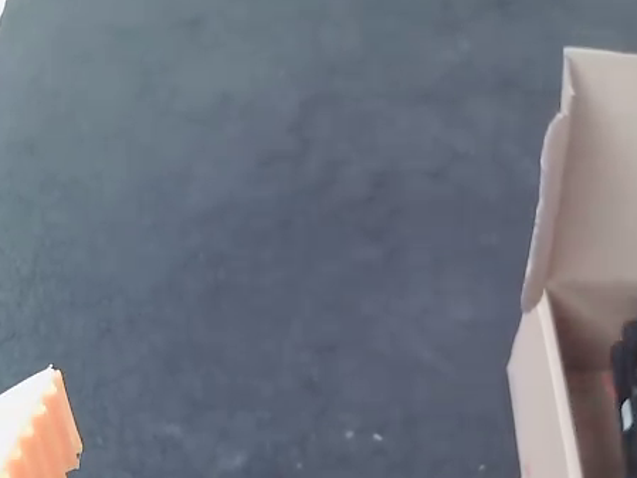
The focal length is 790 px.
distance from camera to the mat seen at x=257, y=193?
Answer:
0.584 metres
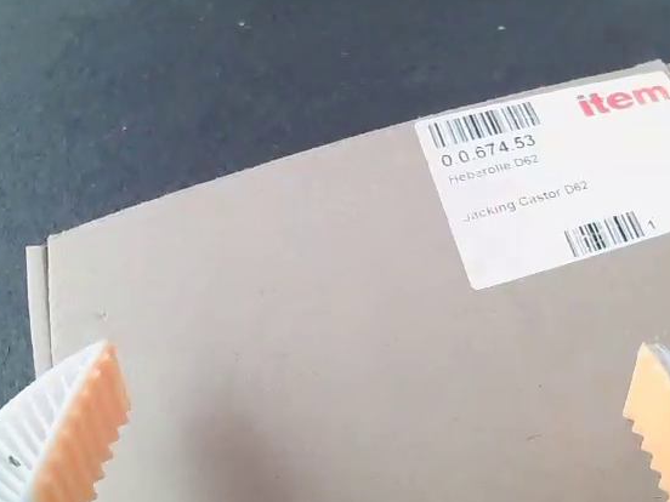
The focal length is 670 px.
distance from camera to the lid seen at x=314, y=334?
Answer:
0.133 metres
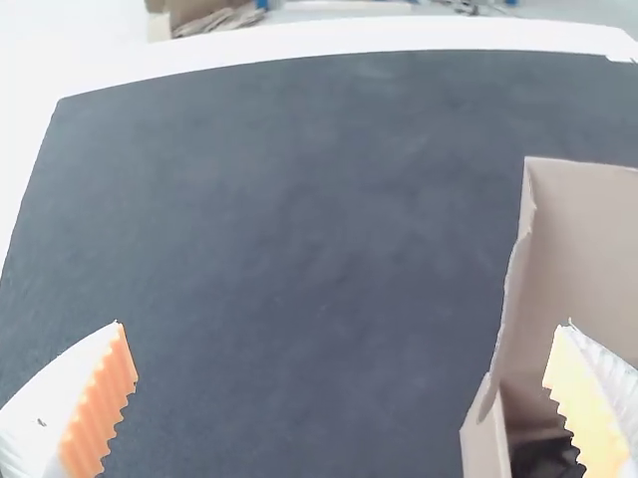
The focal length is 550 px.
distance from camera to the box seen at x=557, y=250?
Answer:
0.280 metres
